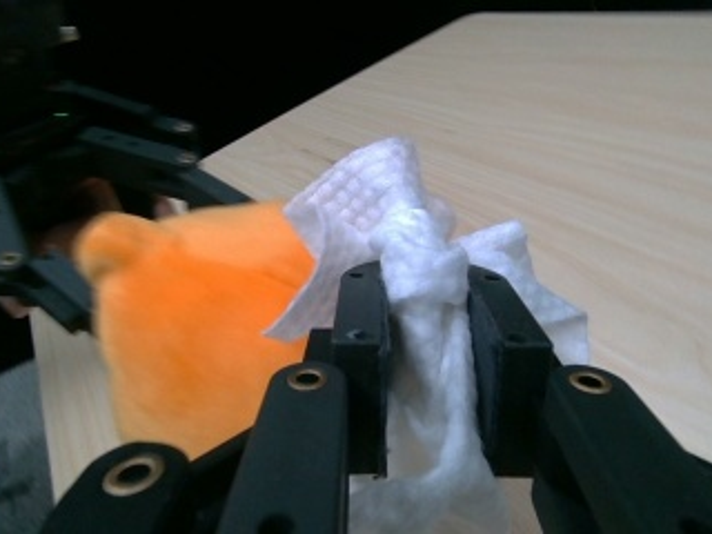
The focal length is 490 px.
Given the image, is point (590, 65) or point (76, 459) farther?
point (590, 65)

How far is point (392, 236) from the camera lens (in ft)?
0.325

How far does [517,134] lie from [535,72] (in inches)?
4.61

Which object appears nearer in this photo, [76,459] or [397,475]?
[397,475]

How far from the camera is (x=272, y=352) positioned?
115 mm

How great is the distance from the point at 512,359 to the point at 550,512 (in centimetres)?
2.2

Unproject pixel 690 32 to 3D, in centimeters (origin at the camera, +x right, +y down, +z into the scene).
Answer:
(28.7, -20.2, 40.3)

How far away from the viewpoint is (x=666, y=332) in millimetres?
198

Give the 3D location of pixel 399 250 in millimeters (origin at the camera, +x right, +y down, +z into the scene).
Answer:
(9, -3, 96)

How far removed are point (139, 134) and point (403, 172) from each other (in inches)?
5.36

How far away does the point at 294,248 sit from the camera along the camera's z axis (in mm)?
135

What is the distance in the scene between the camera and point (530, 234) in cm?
27.0

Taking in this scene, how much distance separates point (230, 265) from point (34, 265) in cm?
7.2

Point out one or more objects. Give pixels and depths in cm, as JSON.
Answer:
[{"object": "wipe", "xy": [423, 290], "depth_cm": 8.9}, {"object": "plush toy", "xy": [199, 323], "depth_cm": 11.6}]

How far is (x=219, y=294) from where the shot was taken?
0.389ft

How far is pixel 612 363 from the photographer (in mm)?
195

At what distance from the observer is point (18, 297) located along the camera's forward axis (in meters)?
0.157

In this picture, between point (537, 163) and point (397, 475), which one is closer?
point (397, 475)
